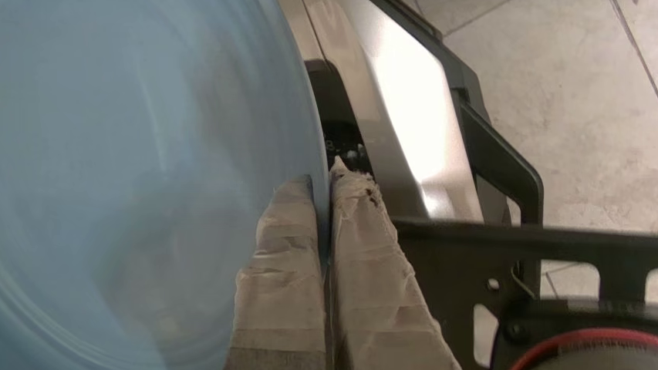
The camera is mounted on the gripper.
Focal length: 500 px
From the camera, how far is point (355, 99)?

approx. 460 millimetres

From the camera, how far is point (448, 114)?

approx. 467 millimetres

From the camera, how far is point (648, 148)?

approx. 642 millimetres

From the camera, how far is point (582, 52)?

approx. 644 millimetres

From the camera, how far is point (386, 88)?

approx. 460 millimetres

